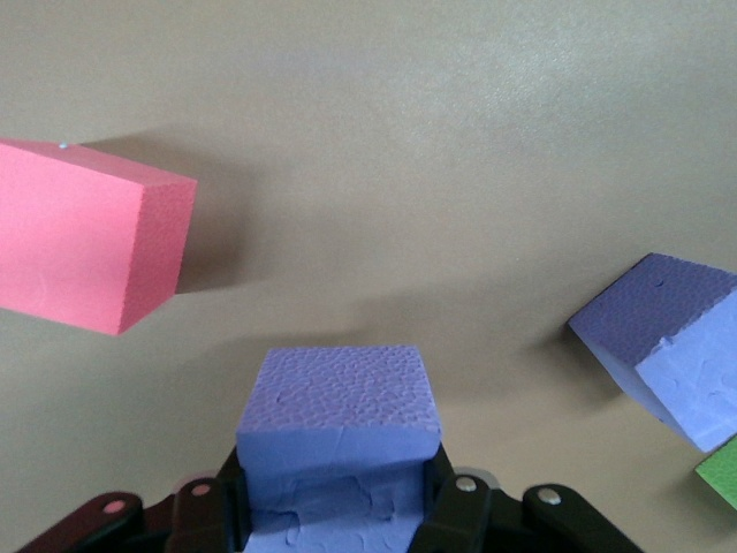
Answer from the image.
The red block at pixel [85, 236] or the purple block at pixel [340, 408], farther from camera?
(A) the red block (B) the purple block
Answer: A
